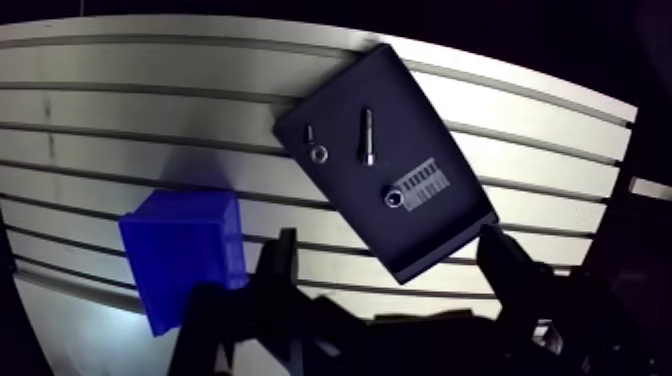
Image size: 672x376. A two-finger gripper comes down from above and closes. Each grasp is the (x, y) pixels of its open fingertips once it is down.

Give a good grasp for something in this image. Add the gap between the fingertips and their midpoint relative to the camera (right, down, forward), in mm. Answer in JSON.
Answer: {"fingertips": [[127, 265], [174, 273]], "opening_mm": 56, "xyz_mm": [-179, 81, 369]}

